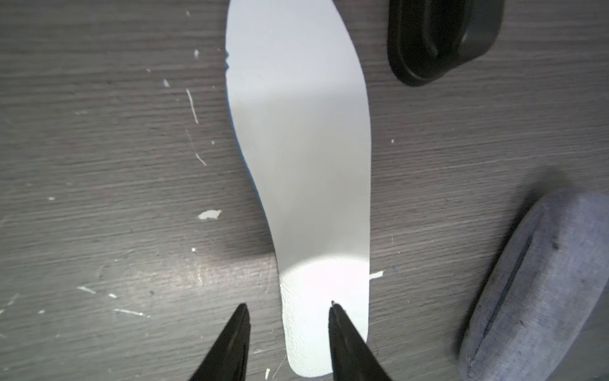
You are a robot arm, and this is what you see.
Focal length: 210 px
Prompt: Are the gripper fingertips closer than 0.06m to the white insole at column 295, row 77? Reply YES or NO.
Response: NO

